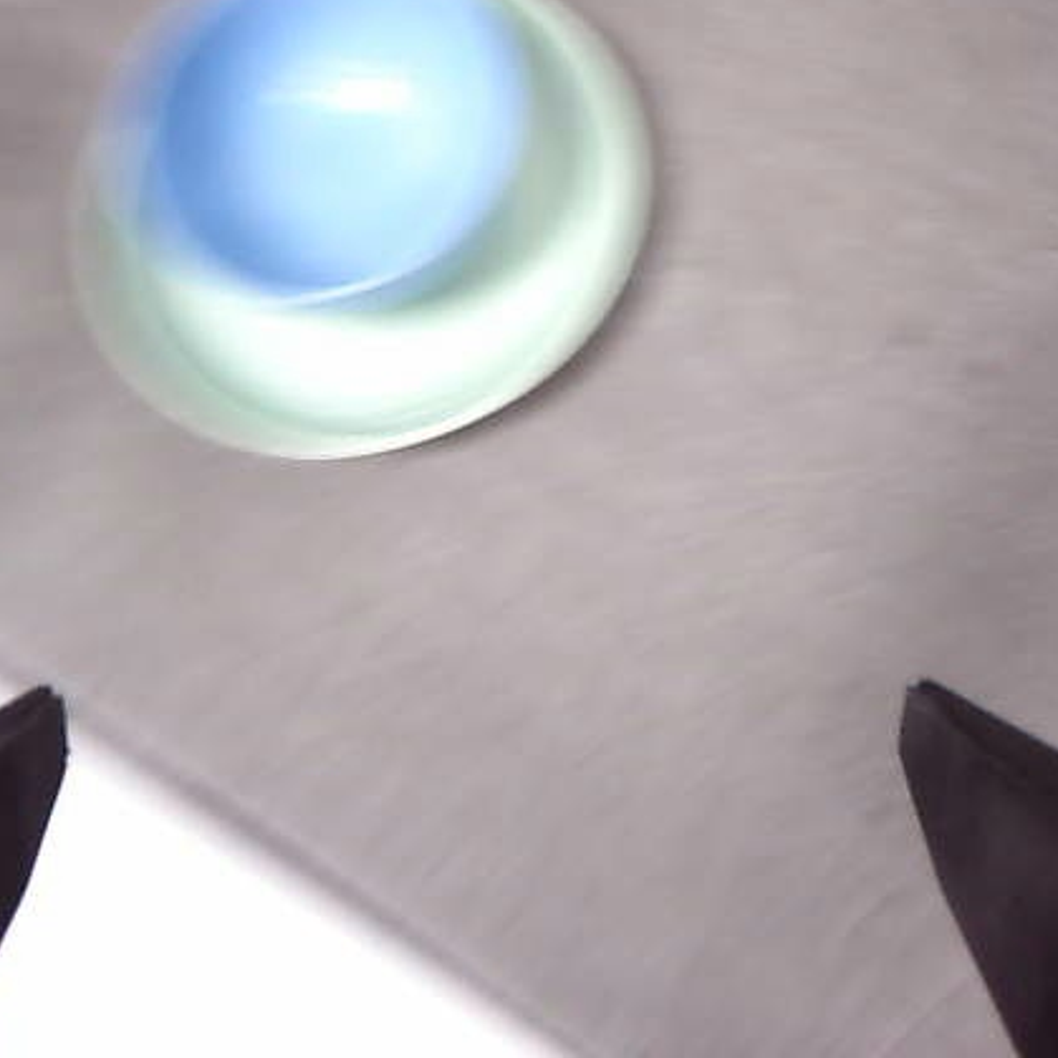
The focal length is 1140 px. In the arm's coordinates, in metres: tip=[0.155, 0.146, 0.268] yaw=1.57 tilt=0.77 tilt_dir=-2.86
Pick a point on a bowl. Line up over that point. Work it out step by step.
Bowl: pixel (332, 112)
Where the gripper would land: (689, 823)
Gap right in the image: about -0.115 m
Gap up in the image: about 0.252 m
Image right, in the arm's axes = (cos(yaw), sin(yaw)) = (cos(1.57), sin(1.57)) = (0.001, 1.000)
Image up, in the arm's axes = (-sin(yaw), cos(yaw)) = (-1.000, 0.001)
Move = gap right * image right + gap up * image up = -0.115 * (0.001, 1.000) + 0.252 * (-1.000, 0.001) = (-0.252, -0.115) m
Goal = tip + move = (0.155, 0.146) + (-0.252, -0.115) = (-0.097, 0.031) m
Distance to move = sqrt((-0.252)^2 + (-0.115)^2) = 0.277 m
Lined up before the move (within 0.02 m)? 0.277 >= 0.02, so no
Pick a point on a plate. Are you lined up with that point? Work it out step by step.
Plate: pixel (415, 352)
Where the gripper would land: (689, 823)
Gap right in the image: about -0.086 m
Gap up in the image: about 0.159 m
Image right, in the arm's axes = (cos(yaw), sin(yaw)) = (cos(1.57), sin(1.57)) = (0.001, 1.000)
Image up, in the arm's axes = (-sin(yaw), cos(yaw)) = (-1.000, 0.001)
Move = gap right * image right + gap up * image up = -0.086 * (0.001, 1.000) + 0.159 * (-1.000, 0.001) = (-0.159, -0.086) m
Goal = tip + move = (0.155, 0.146) + (-0.159, -0.086) = (-0.004, 0.060) m
Distance to move = sqrt((-0.159)^2 + (-0.086)^2) = 0.181 m
Lined up (within 0.02 m)? 0.181 >= 0.02, so no
